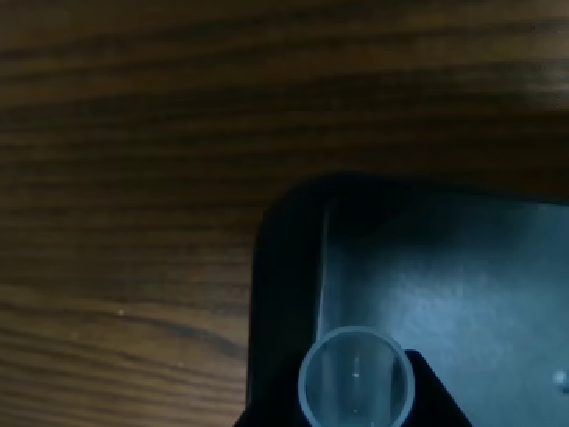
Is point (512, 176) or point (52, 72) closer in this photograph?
point (512, 176)

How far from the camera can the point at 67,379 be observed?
0.636ft

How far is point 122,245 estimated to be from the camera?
0.178 meters

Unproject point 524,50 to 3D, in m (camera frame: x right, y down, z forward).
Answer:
(0.068, -0.046, 0.133)

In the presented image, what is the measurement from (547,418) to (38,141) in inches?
7.42

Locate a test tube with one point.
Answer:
(356, 388)

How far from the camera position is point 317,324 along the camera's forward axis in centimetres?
16.1

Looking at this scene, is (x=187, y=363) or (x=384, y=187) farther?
(x=187, y=363)

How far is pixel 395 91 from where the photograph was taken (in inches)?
5.69

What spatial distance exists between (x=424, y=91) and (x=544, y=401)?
0.341 feet

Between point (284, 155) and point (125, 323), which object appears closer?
point (284, 155)

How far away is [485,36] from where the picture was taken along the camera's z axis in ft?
0.444

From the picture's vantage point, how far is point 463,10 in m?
0.135

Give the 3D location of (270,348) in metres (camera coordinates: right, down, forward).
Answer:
(-0.004, 0.042, 0.160)

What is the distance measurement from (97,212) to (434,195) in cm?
11.1

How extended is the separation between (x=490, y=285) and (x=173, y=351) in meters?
0.108

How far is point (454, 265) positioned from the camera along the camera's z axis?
0.488 ft

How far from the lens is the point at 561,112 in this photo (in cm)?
13.4
